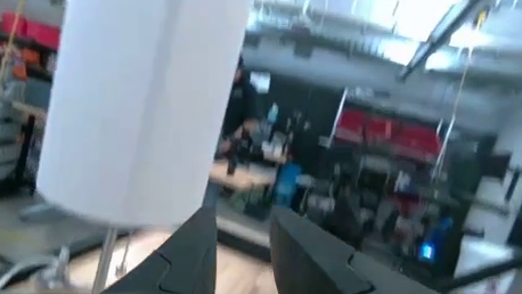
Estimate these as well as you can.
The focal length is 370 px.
| the lamp at <147, 78> alignment move from the tool axis | Left 5.9 centimeters; up 1.9 centimeters |
| depth to the lamp at <147, 78> | 27.7 centimeters |
